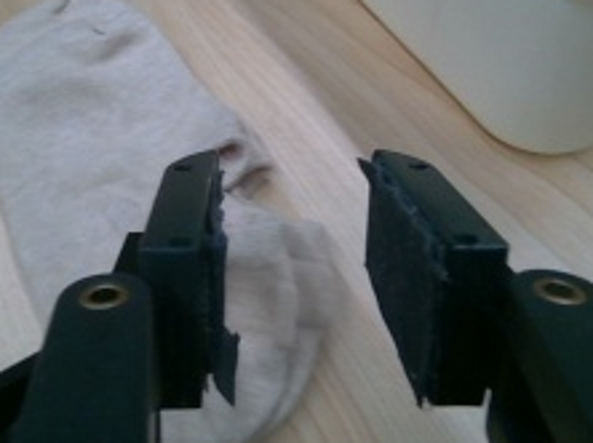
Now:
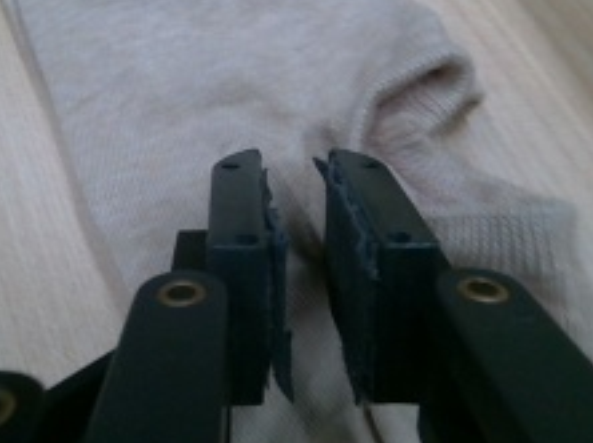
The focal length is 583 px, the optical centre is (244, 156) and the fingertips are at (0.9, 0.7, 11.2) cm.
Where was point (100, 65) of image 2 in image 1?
[29, 164]
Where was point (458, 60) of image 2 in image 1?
[238, 140]
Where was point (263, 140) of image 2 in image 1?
[128, 201]
